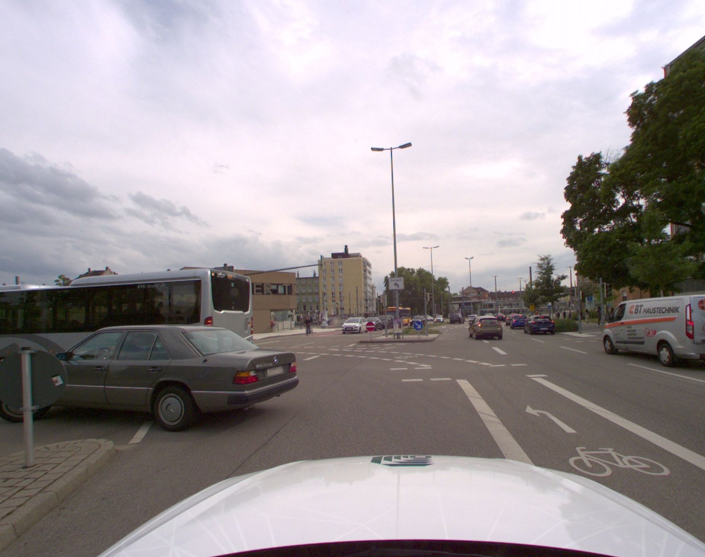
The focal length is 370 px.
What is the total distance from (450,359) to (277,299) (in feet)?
123

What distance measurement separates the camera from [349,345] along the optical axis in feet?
66.9

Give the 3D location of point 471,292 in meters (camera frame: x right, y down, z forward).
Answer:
(25.29, 2.95, 75.66)

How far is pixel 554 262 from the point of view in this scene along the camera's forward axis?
32699 mm

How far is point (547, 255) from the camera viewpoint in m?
32.2

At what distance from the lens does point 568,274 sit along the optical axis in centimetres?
3204

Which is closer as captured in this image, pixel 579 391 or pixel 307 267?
pixel 579 391

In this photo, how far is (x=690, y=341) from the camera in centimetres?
828

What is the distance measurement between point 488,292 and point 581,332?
52.4 metres

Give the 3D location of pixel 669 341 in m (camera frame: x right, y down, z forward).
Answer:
(8.84, 1.71, 9.22)

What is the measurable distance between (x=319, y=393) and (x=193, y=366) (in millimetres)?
2822

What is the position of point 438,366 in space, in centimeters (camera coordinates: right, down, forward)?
(259, 259, 1056)

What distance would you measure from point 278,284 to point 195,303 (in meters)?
34.9

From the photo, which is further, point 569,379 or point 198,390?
point 569,379

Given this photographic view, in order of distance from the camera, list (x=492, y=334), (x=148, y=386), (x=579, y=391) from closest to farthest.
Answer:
(x=148, y=386)
(x=579, y=391)
(x=492, y=334)

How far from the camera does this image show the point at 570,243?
34.7 meters

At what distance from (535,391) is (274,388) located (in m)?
4.96

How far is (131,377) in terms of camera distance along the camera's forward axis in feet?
17.9

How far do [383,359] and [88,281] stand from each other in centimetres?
1098

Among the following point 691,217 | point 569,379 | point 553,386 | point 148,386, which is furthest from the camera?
point 691,217

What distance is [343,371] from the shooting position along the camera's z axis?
10.1 metres

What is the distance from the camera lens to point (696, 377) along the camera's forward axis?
24.2 ft

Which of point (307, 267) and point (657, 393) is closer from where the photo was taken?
point (657, 393)
